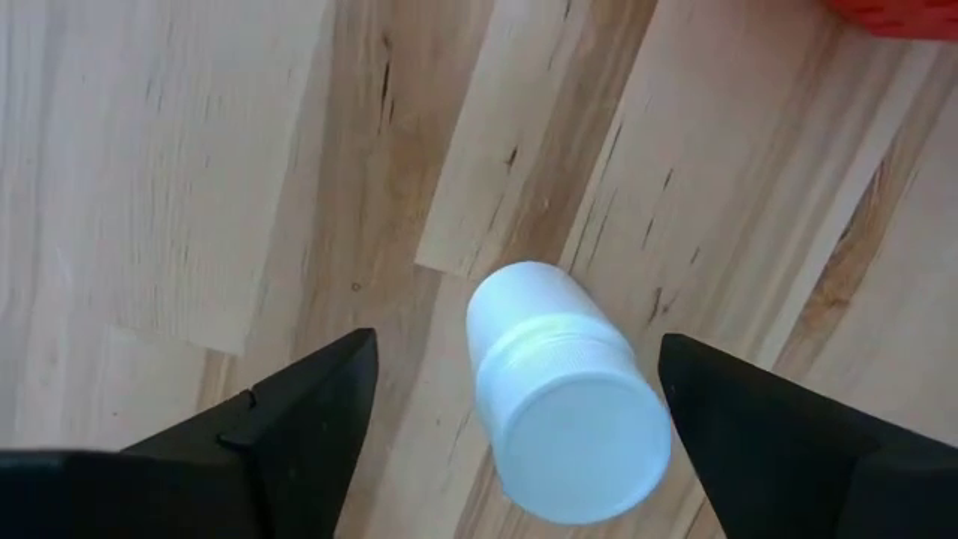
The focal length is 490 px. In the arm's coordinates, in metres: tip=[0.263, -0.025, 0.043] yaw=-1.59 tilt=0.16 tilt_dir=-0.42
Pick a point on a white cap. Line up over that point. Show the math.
White cap: at (574, 413)
Spot straight below the gripper: (527, 358)
Error right in the image ≈ 0.005 m
Error up in the image ≈ -0.004 m
Image right, in the arm's axes = (cos(yaw), sin(yaw)) = (cos(-1.59), sin(-1.59)) = (-0.019, -1.000)
Image up, in the arm's axes = (-sin(yaw), cos(yaw)) = (1.000, -0.019)
Move = error right · image right + error up · image up = 0.005 · (-0.019, -1.000) + (-0.004) · (1.000, -0.019) = (-0.004, -0.005) m
New position = tip + move = (0.263, -0.025) + (-0.004, -0.005) = (0.259, -0.030) m
Length of the move = √((-0.004)² + (-0.005)²) = 0.006 m
Lined up to begin with (within 0.02 m)? 0.006 < 0.02, so yes
